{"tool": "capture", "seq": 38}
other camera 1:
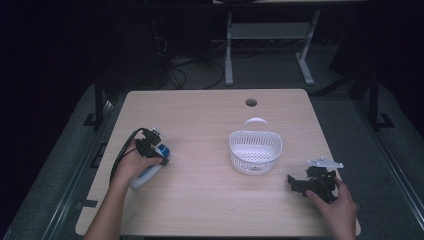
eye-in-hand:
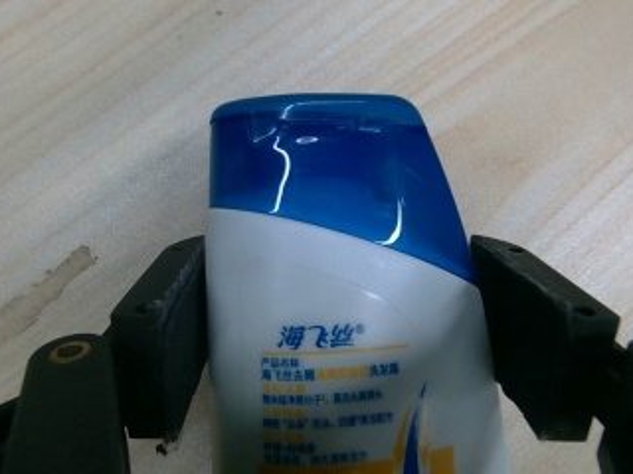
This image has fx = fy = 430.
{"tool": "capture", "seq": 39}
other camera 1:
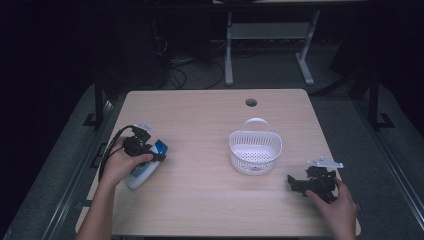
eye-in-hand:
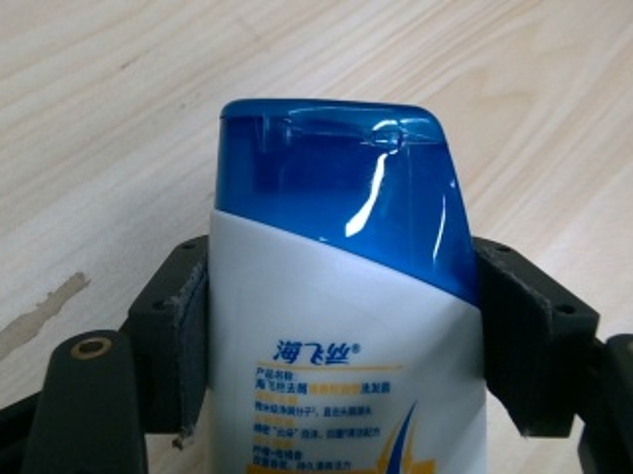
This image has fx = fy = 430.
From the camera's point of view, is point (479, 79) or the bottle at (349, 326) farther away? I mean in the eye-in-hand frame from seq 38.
The more distant is point (479, 79).
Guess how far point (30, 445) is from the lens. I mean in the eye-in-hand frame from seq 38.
Somewhere near 4.8 cm.
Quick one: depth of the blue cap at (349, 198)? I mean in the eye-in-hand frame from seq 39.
It's roughly 7.8 cm from the lens.
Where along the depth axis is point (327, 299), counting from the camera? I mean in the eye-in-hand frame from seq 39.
Roughly 7.6 cm from the viewpoint.
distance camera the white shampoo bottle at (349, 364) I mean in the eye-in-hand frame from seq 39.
7.5 cm from the camera.
